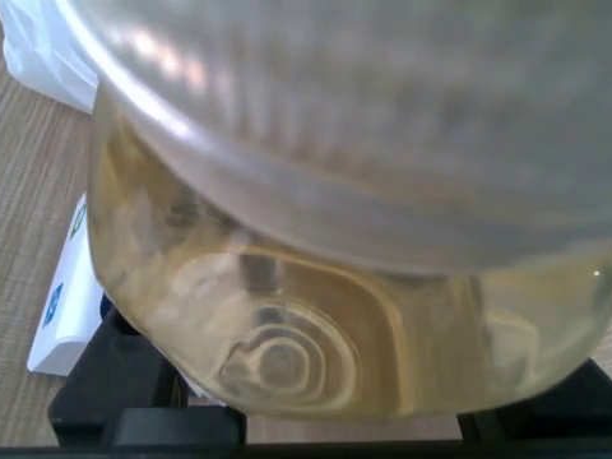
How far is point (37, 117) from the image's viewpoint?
220 millimetres

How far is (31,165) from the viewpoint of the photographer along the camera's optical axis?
0.671 ft

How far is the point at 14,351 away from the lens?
0.531 feet

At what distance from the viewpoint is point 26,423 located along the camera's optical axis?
0.154m

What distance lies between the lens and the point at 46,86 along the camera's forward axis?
0.738ft

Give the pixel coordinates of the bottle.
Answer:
[374, 293]

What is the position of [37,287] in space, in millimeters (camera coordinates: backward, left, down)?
(-178, 122, 26)

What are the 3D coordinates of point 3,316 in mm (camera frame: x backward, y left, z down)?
(-165, 129, 37)

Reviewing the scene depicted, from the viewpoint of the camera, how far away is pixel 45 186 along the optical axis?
20.4cm

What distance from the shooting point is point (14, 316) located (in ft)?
0.550

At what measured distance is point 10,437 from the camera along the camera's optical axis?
149mm
